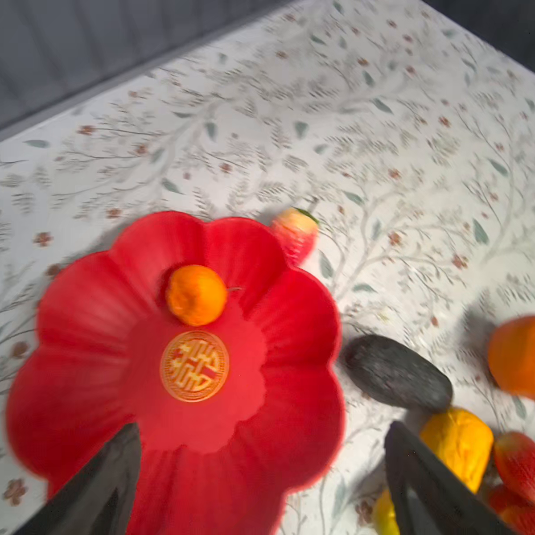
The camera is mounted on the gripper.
The straight-line distance between the gripper tips and the avocado is 18.8 cm.
Distance from the fingertips to the smaller orange seen at column 196, row 292: 17.4 cm.
Seen from the camera, the red fruit bowl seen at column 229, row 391 lies at a depth of 27.1 cm.
Relative to the jaws, the side-to-side position of the red fruit bowl is 2.6 cm left.
